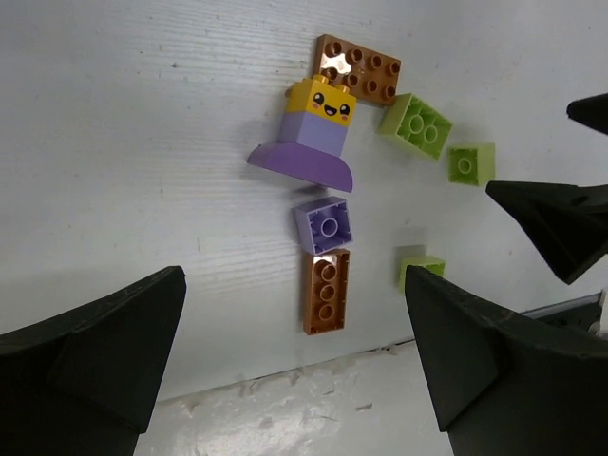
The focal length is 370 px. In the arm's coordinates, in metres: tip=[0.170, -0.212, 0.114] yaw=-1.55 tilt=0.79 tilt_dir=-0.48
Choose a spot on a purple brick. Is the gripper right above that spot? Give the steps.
Purple brick: pixel (323, 225)
Where the gripper would land: (225, 226)
Gap right in the image ≈ 0.066 m
Gap up in the image ≈ -0.002 m
Image right, in the arm's axes = (cos(yaw), sin(yaw)) = (cos(-1.55), sin(-1.55)) = (0.021, -1.000)
Image up, in the arm's axes = (-sin(yaw), cos(yaw)) = (1.000, 0.021)
Move = gap right × image right + gap up × image up = 0.066 × (0.021, -1.000) + (-0.002) × (1.000, 0.021) = (-0.001, -0.066) m
New position = tip + move = (0.170, -0.212) + (-0.001, -0.066) = (0.169, -0.278) m
Length of the move = √((-0.001)² + (-0.066)²) = 0.066 m
Lined up (within 0.02 m)? 0.066 ≥ 0.02, so no
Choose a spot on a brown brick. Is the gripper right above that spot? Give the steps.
Brown brick: pixel (326, 290)
Where the gripper would land: (225, 226)
Gap right in the image ≈ 0.074 m
Gap up in the image ≈ -0.056 m
Image right, in the arm's axes = (cos(yaw), sin(yaw)) = (cos(-1.55), sin(-1.55)) = (0.021, -1.000)
Image up, in the arm's axes = (-sin(yaw), cos(yaw)) = (1.000, 0.021)
Move = gap right × image right + gap up × image up = 0.074 × (0.021, -1.000) + (-0.056) × (1.000, 0.021) = (-0.054, -0.075) m
New position = tip + move = (0.170, -0.212) + (-0.054, -0.075) = (0.116, -0.287) m
Length of the move = √((-0.054)² + (-0.075)²) = 0.092 m
Lined up (within 0.02 m)? 0.092 ≥ 0.02, so no
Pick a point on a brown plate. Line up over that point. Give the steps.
Brown plate: pixel (359, 68)
Where the gripper would land: (225, 226)
Gap right in the image ≈ 0.093 m
Gap up in the image ≈ 0.103 m
Image right, in the arm's axes = (cos(yaw), sin(yaw)) = (cos(-1.55), sin(-1.55)) = (0.021, -1.000)
Image up, in the arm's axes = (-sin(yaw), cos(yaw)) = (1.000, 0.021)
Move = gap right × image right + gap up × image up = 0.093 × (0.021, -1.000) + 0.103 × (1.000, 0.021) = (0.105, -0.091) m
New position = tip + move = (0.170, -0.212) + (0.105, -0.091) = (0.275, -0.303) m
Length of the move = √(0.105² + (-0.091)²) = 0.139 m
Already lined up (within 0.02 m)? 0.139 ≥ 0.02, so no
